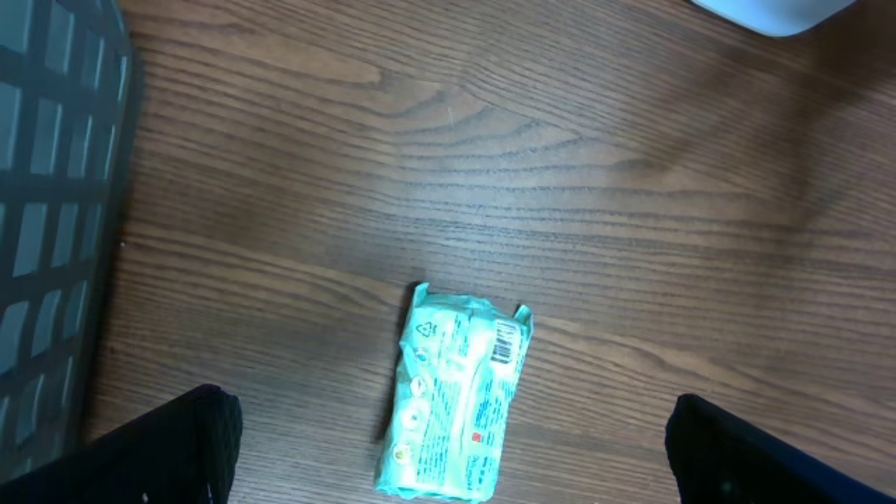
Question: In a straight line, how far is the teal packet at column 465, row 342 from the fingertips?
Answer: about 174mm

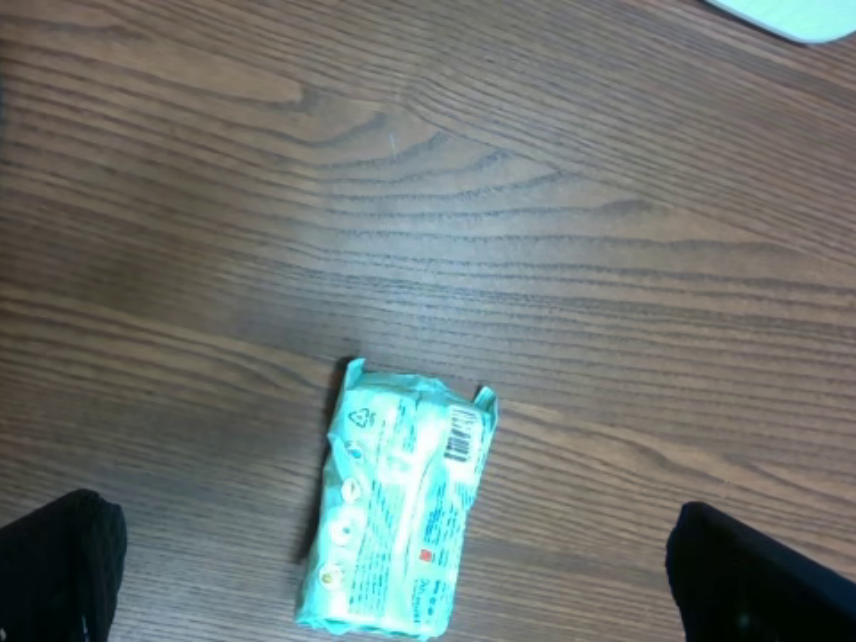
Question: In a straight line, how far is the teal packet at column 411, row 430 from the fingertips?
Answer: about 174mm

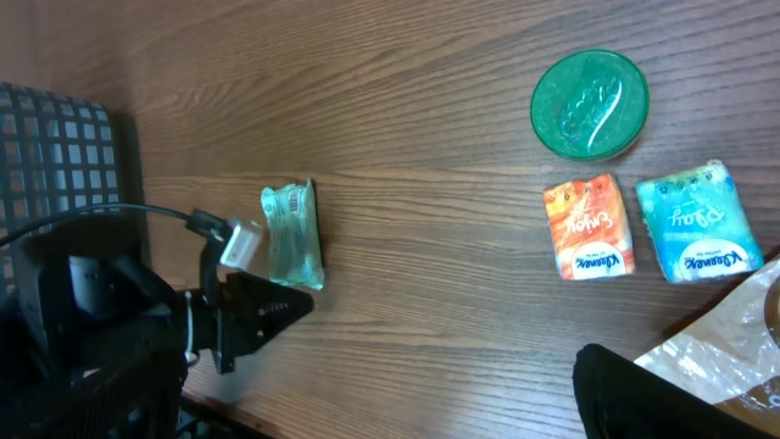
Question: In a straight line, how far is the green-lidded jar at column 591, row 93 from the fingertips?
Answer: about 217mm

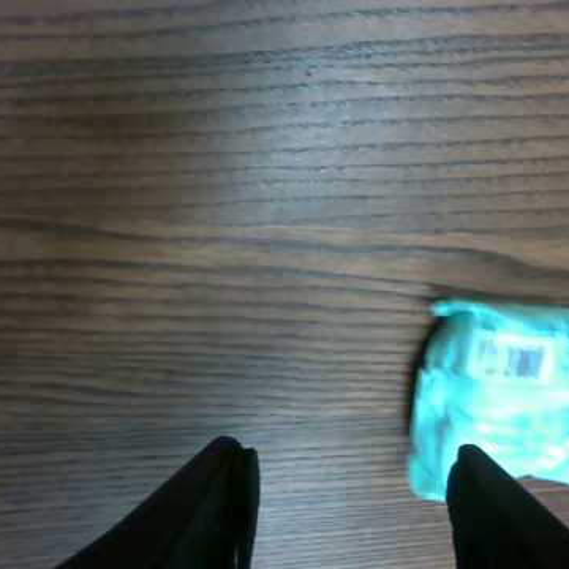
Question: In a straight line, how far is the teal packet at column 527, row 362 from the fingertips?
Answer: about 114mm

